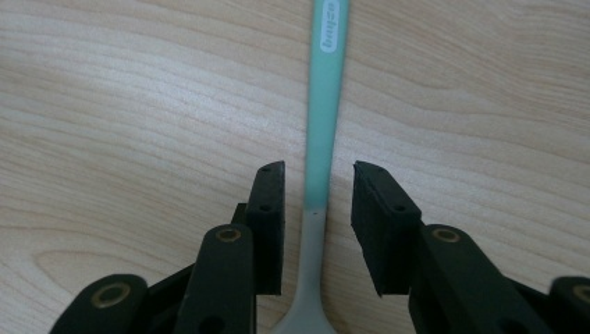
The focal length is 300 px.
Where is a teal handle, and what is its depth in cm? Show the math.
Location: (317, 167)
Edge pixels: (309, 103), (337, 105)
Span in pixels = √((337 - 309)² + (105 - 103)²) = 28 px
True span ≈ 1.2 cm
Distance from the camera = focal length · true span / span in pixels = 300 · 1.2 / 28 = 12.9 cm
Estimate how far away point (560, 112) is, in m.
0.132
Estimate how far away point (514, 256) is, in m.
0.126
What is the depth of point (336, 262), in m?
0.126
